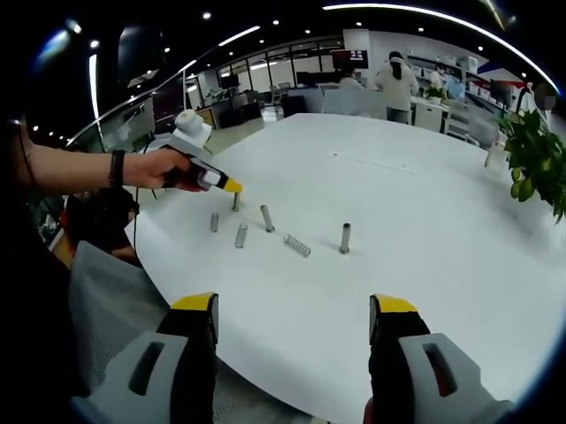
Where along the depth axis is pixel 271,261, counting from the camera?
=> roughly 301 millimeters
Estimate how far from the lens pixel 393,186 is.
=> roughly 403 millimeters
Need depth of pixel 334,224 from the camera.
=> roughly 341 millimeters
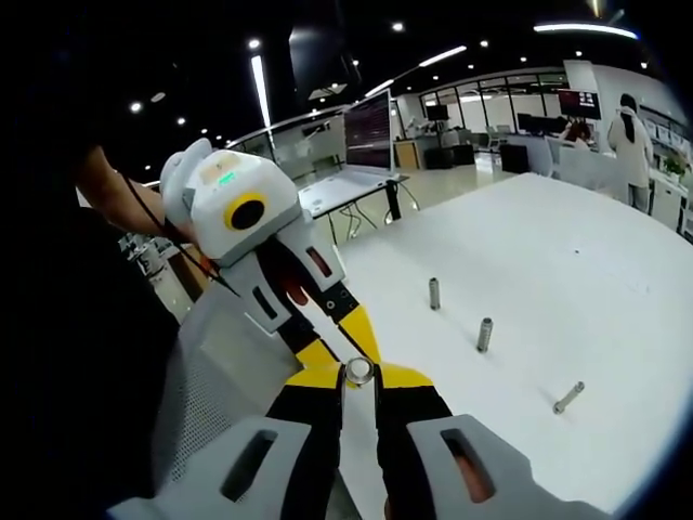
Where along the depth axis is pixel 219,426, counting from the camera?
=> roughly 176 millimeters
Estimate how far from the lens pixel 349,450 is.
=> roughly 198 millimeters
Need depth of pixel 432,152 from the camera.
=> roughly 4316 millimeters
